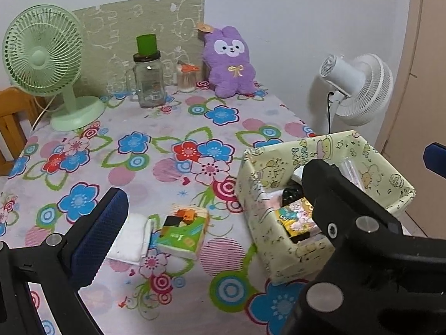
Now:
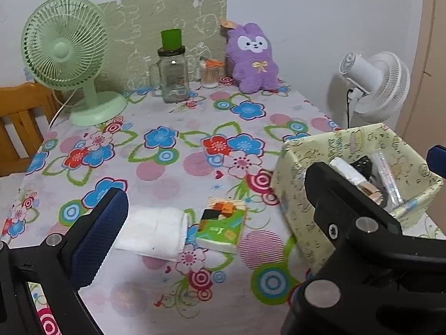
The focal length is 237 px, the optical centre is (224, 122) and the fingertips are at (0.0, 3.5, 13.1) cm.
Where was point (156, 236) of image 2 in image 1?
[122, 241]
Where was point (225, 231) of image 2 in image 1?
[185, 238]
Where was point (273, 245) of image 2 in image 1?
[233, 253]
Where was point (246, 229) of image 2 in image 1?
[207, 236]
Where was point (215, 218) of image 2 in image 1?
[176, 224]
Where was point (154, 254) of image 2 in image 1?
[119, 257]
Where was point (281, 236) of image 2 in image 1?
[243, 244]
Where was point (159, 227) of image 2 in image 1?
[124, 232]
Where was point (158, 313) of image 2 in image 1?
[121, 313]
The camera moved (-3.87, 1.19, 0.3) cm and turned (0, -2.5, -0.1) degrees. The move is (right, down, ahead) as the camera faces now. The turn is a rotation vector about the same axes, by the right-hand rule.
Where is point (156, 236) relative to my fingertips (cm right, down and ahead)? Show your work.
Same point in image 1: (122, 241)
Lens distortion: too large to triangulate
Depth ≈ 26.0 cm
Right of the camera ≈ -8.4 cm
Down from the camera ≈ 14.1 cm
Offset = (right, down, depth) - fingertips = (-8.4, 14.1, 26.0) - (0.0, 3.5, 13.1) = (-8.4, 10.6, 12.9) cm
Between the fingers? no
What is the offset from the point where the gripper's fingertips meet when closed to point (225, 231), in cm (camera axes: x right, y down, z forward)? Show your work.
Same point in image 1: (185, 238)
Lens distortion: too large to triangulate
Depth ≈ 26.6 cm
Right of the camera ≈ 0.2 cm
Down from the camera ≈ 13.2 cm
Offset = (right, down, depth) - fingertips = (0.2, 13.2, 26.6) - (0.0, 3.5, 13.1) = (0.2, 9.7, 13.5) cm
Between the fingers? no
